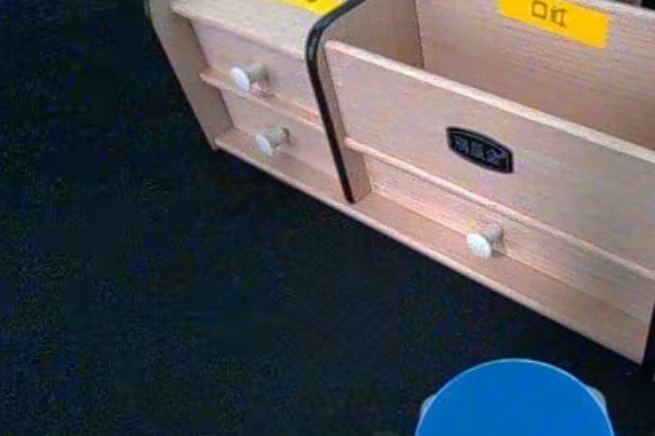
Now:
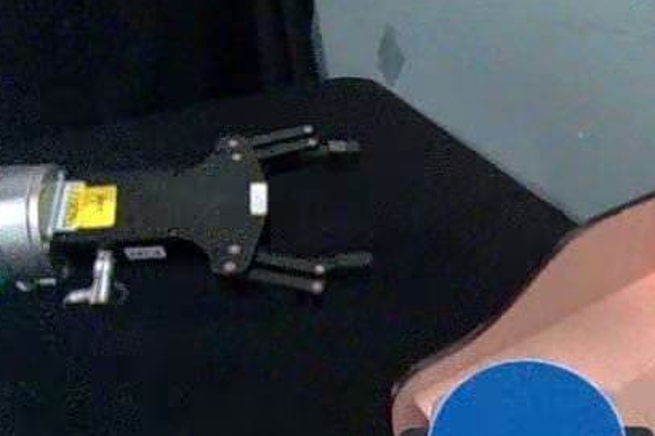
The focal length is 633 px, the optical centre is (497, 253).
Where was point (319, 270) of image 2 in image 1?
out of view
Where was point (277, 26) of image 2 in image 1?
out of view
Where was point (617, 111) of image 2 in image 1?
out of view
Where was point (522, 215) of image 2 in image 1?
out of view
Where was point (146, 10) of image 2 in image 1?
out of view
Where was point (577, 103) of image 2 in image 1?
out of view
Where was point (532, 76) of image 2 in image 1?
out of view
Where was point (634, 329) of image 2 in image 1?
out of view
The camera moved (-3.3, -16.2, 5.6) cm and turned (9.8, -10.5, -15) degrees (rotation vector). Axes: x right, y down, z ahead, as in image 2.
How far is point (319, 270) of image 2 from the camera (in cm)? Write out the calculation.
Match in image 1: out of view, so can't triangulate
Estimated depth ≈ 31.4 cm
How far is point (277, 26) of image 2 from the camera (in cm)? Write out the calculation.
Match in image 1: out of view, so can't triangulate
Estimated depth ≈ 89.5 cm
